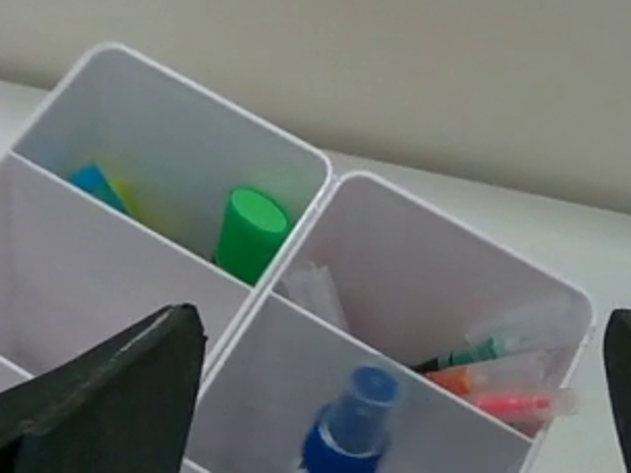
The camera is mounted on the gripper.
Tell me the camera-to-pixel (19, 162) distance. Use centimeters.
27.7 cm
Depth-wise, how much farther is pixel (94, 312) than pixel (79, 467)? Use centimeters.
20.8 cm
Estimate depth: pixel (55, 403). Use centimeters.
10.1 cm
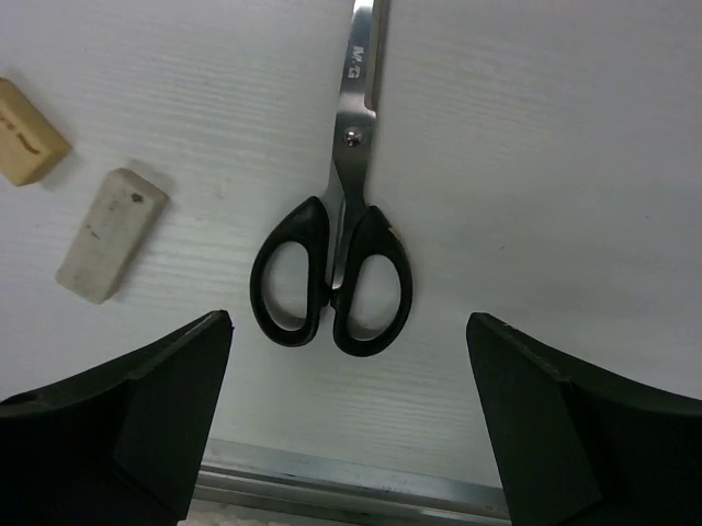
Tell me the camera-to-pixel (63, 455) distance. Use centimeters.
6.5 cm
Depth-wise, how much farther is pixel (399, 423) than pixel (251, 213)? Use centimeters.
3.1 cm
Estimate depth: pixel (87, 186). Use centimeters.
16.4 cm
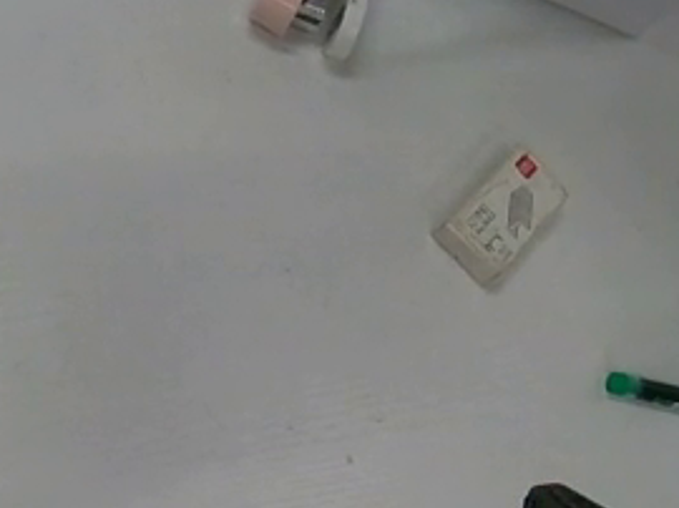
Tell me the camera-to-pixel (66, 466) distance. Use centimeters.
31.3 cm
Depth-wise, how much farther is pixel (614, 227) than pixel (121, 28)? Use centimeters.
5.9 cm
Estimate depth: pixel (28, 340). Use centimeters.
32.4 cm
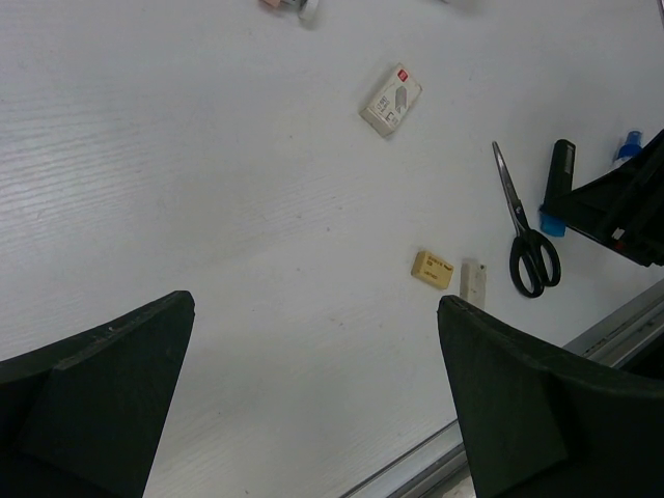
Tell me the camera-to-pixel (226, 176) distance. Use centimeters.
27.9 cm
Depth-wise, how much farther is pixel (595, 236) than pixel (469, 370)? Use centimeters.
23.2 cm
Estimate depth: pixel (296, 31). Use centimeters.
30.8 cm
